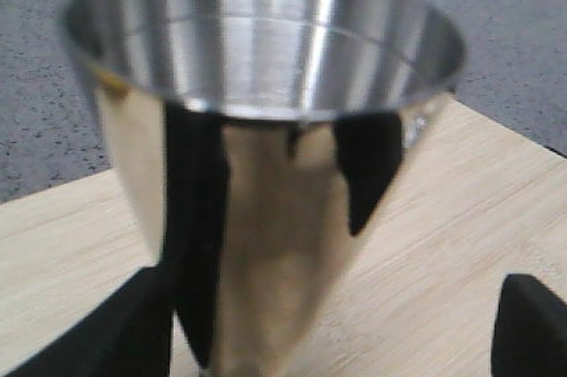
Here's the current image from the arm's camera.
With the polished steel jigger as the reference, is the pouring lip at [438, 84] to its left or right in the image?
right

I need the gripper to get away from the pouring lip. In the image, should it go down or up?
down

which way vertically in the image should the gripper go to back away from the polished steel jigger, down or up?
down

